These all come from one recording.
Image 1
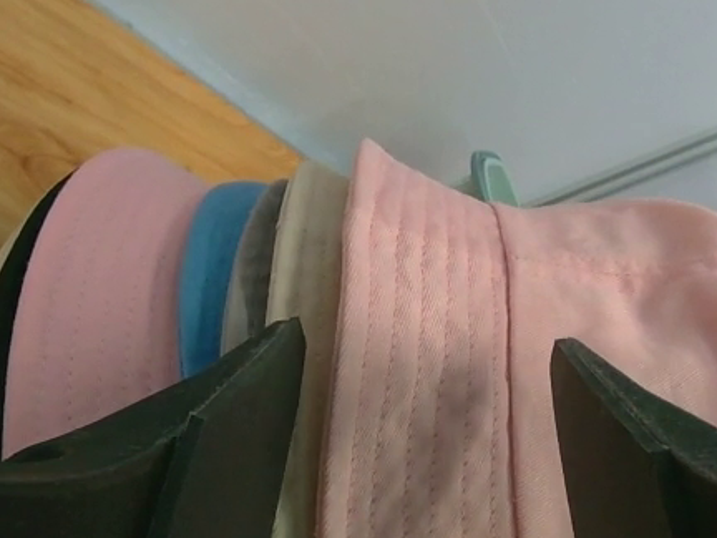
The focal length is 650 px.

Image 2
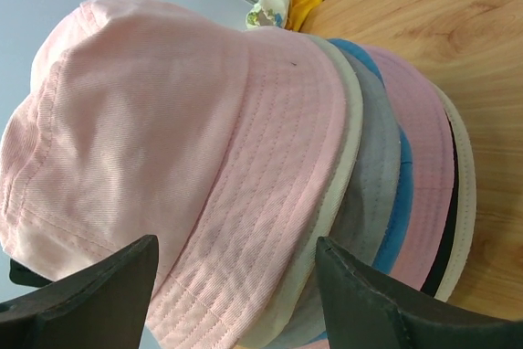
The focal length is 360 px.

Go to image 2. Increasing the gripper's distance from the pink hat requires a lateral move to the right.
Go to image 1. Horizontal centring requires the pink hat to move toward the right.
